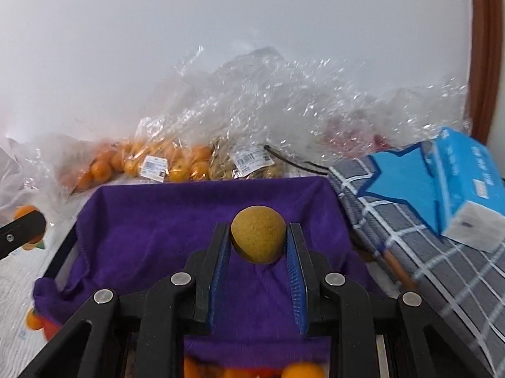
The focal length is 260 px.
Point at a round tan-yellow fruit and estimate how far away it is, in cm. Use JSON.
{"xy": [258, 235], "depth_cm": 10.8}
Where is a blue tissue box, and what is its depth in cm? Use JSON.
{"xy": [470, 186], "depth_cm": 19.2}
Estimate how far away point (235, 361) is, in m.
0.153
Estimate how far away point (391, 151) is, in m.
0.316
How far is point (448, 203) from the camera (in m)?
0.218
